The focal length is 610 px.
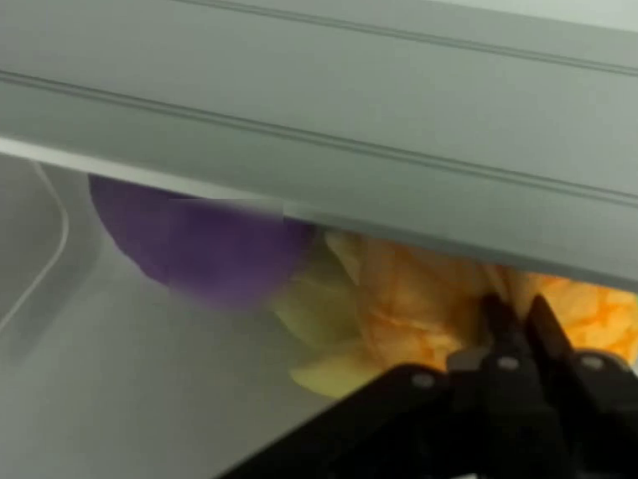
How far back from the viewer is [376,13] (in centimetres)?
17.8

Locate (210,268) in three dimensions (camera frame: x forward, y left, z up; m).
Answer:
(0.193, 0.033, -0.009)

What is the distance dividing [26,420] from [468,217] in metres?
0.239

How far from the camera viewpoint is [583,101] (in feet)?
0.484

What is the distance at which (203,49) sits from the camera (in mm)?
172

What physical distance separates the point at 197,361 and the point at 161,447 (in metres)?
0.041

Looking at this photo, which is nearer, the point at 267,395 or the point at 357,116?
the point at 357,116

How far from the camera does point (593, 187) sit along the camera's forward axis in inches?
5.10

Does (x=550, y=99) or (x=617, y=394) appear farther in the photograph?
(x=550, y=99)

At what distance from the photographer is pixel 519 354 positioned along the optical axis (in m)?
0.127

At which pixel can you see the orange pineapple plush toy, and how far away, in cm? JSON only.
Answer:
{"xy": [403, 309], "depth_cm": 16.5}

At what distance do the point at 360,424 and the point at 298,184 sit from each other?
2.17 inches

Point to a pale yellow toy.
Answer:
[323, 326]

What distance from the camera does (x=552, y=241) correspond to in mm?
121

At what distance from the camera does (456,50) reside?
16.5 centimetres

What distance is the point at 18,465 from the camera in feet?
0.892

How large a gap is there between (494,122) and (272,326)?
0.182 metres

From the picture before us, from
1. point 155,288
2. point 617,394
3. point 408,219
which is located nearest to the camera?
point 617,394

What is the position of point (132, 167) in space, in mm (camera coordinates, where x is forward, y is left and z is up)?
(144, 41, 16)
